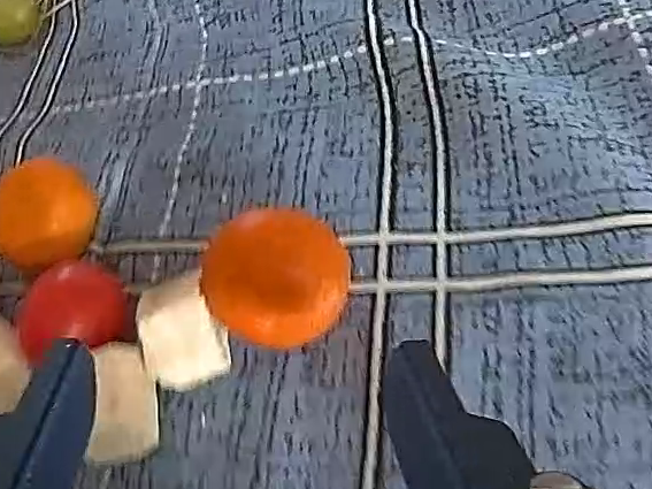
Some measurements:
### In the camera's image, would moving the orange seen at (277, 272) straight to the right head it toward the red tomato seen at (79, 303)?
(A) no
(B) yes
(A) no

### If this image were shown on a transparent display and viewed from its back, is the orange seen at (277, 272) to the left or right of the red tomato seen at (79, 303)?
(A) right
(B) left
(B) left

